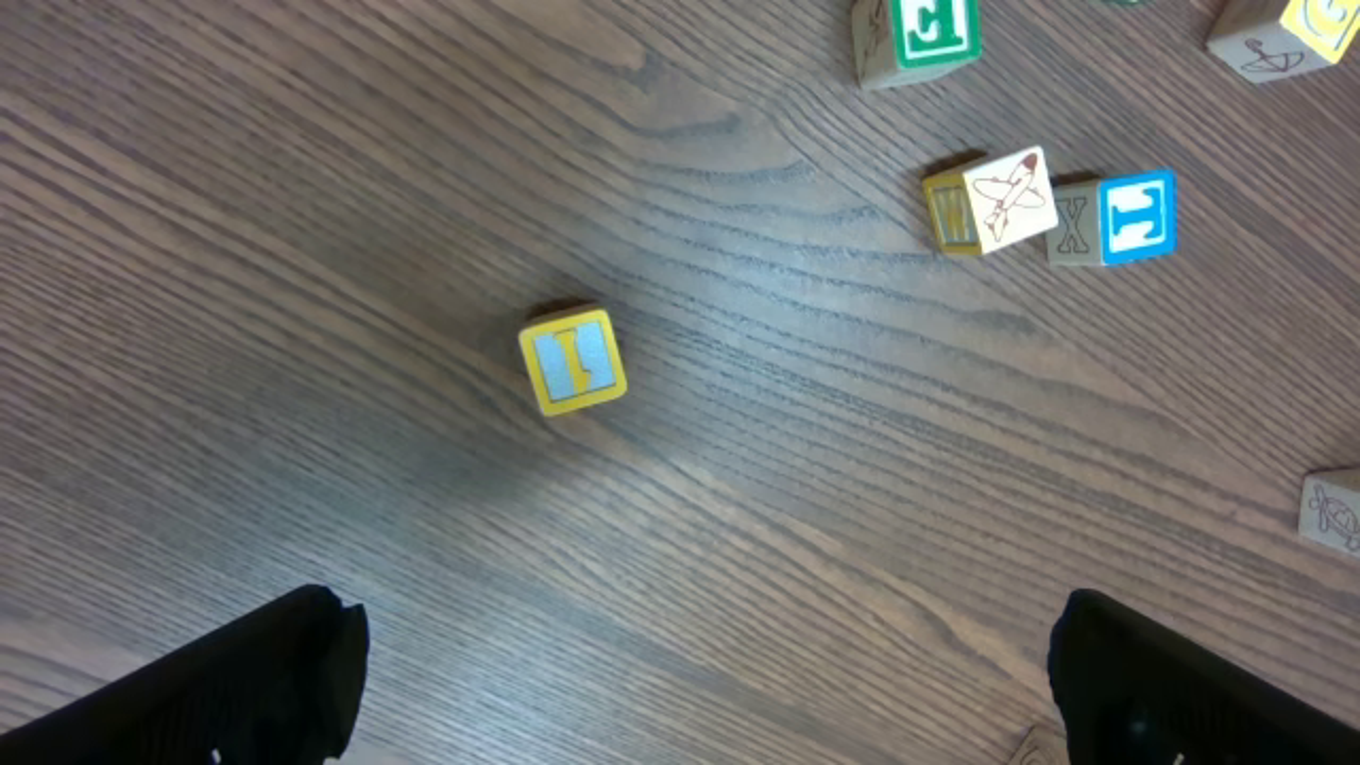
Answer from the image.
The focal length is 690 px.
[request] Quick check: the yellow-rimmed cube at pixel [568, 347] wider than 50 mm?
[reply] nope
[request] What depth would a depth sensor at the camera report for the yellow cube at pixel [989, 198]?
[reply] about 237 mm
[request] Depth reading at the yellow-rimmed cube at pixel [568, 347]?
[reply] about 225 mm
